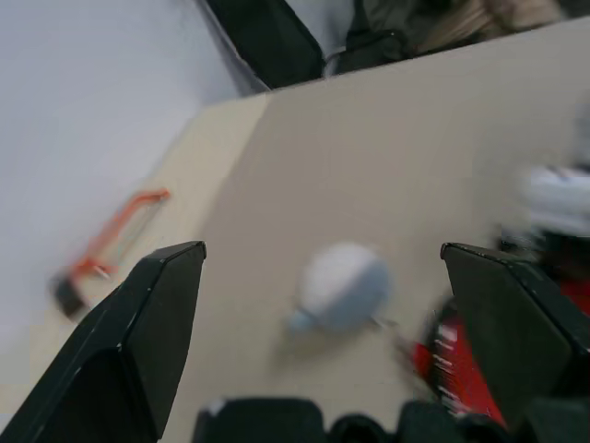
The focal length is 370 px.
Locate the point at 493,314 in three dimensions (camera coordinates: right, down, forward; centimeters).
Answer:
(4.4, 2.0, 8.0)

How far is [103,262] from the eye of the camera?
1.748 feet

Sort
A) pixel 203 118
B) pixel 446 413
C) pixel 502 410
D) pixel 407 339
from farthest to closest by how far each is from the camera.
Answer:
1. pixel 203 118
2. pixel 407 339
3. pixel 502 410
4. pixel 446 413

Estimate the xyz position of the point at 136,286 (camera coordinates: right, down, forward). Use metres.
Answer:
(-0.031, 0.012, 0.070)

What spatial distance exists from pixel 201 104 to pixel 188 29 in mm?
167

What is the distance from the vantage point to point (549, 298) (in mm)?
68

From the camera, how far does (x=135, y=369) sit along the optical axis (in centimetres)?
6.2

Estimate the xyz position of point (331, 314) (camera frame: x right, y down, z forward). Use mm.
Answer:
(29, 73, 295)

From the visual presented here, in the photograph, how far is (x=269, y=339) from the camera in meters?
0.323

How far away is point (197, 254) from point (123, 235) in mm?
523

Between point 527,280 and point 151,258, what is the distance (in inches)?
3.10

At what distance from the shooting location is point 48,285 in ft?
1.765

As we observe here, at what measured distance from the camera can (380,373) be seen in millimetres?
274

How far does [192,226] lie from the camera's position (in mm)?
510

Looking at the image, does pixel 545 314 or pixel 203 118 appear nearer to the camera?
pixel 545 314

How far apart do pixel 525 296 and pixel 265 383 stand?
266mm

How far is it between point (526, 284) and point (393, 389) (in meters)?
0.222

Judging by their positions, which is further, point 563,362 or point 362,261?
point 362,261

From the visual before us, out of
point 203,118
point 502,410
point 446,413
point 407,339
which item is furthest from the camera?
point 203,118

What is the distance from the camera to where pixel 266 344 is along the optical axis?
12.60 inches

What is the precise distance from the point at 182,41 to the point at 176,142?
24.7cm

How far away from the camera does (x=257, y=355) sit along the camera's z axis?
317 millimetres
